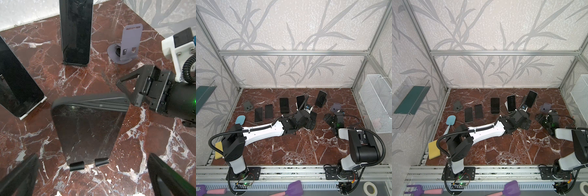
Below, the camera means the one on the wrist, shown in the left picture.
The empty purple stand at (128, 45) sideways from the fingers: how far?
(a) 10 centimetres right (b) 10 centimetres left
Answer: (a)
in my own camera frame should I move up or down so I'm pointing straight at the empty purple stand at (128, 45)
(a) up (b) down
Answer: (a)
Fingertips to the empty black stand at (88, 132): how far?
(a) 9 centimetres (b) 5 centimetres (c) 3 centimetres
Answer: (c)
